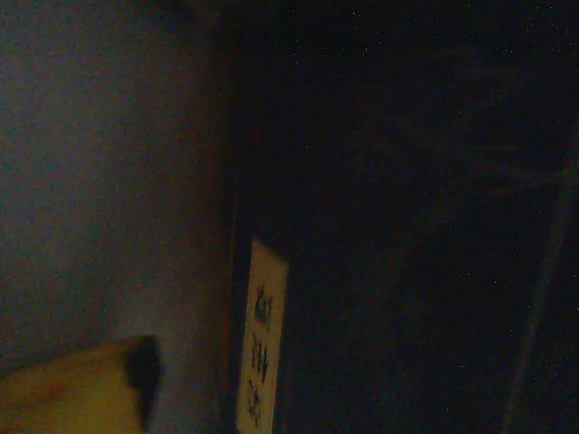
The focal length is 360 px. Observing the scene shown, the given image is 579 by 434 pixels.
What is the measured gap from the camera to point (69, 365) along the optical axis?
0.238 feet

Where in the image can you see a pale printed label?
[262, 344]

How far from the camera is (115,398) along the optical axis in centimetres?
6.9

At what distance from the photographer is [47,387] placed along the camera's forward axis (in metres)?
0.069

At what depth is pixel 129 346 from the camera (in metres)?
0.081

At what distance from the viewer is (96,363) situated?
0.073 metres
